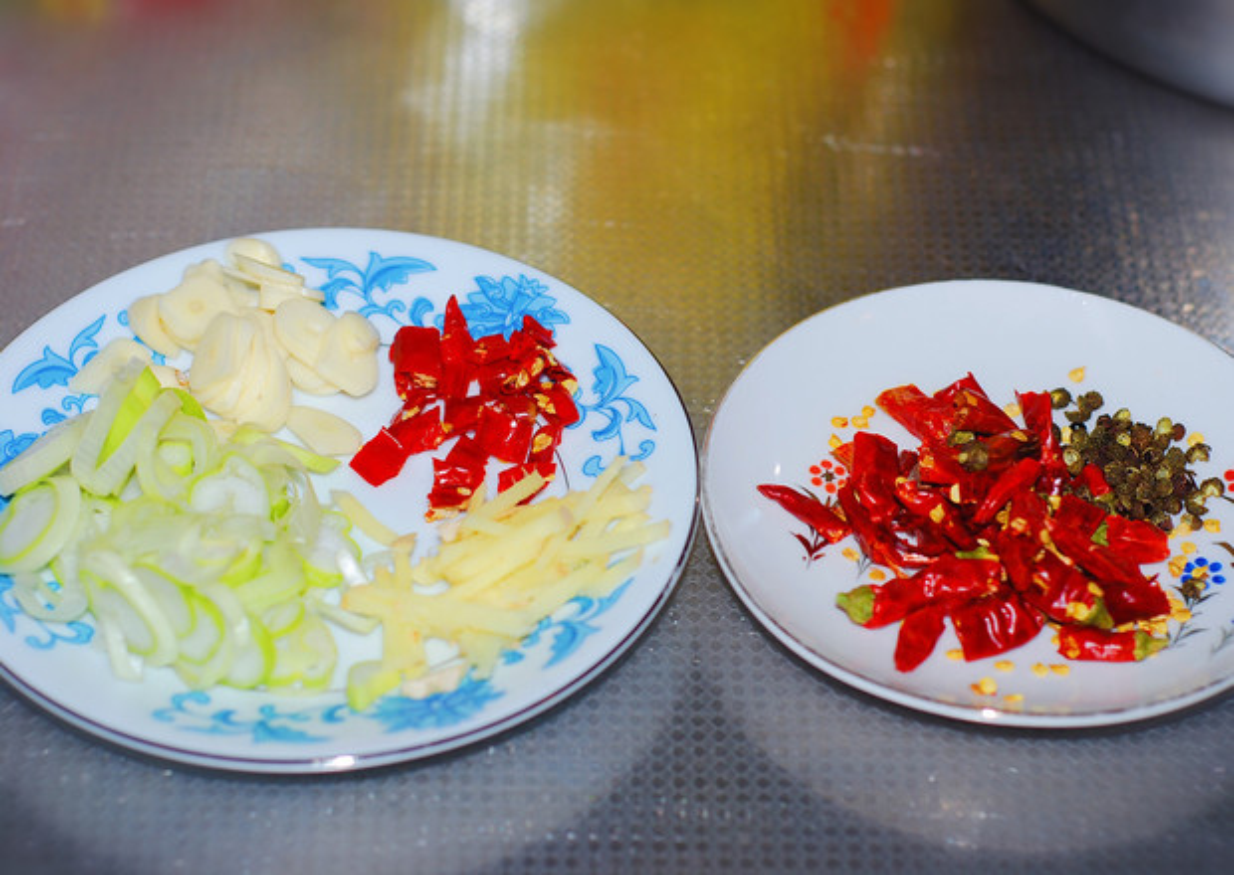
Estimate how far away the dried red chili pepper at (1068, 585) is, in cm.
44.4
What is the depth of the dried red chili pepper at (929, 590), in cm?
44.7
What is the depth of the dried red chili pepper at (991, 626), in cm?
44.1
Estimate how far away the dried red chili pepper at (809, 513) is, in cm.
47.0
